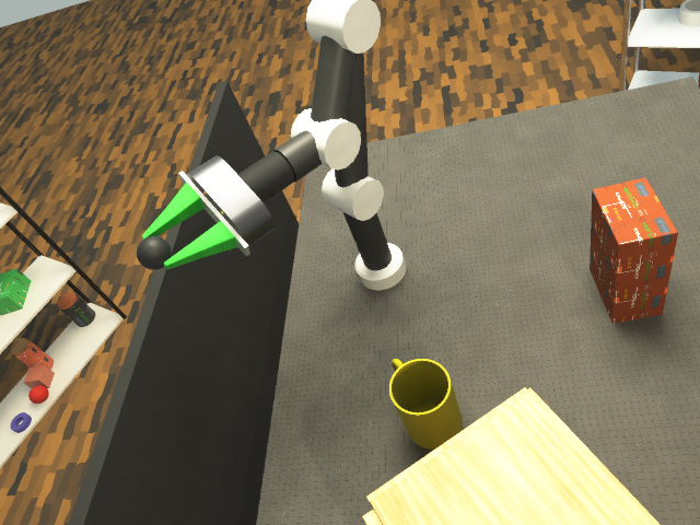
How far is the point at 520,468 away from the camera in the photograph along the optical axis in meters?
0.459

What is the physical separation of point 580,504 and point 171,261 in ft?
1.582

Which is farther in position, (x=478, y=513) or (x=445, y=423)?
(x=445, y=423)

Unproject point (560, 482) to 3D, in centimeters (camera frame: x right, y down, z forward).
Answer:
(15.9, 16.7, 44.4)

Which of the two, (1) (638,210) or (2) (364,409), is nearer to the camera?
(1) (638,210)

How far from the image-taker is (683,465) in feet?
2.280

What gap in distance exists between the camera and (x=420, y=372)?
30.92 inches

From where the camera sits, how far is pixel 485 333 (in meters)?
0.883

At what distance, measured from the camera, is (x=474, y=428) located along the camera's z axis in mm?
489

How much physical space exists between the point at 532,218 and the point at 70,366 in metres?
1.807

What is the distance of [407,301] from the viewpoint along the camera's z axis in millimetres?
962

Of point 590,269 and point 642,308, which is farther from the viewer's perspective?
point 590,269

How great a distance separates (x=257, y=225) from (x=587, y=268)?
0.526m

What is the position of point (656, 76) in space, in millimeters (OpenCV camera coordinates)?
(1174, -715, 2252)

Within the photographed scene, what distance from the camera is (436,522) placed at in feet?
1.478

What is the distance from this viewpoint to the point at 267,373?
1.157 m

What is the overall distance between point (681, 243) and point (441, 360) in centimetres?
40.5
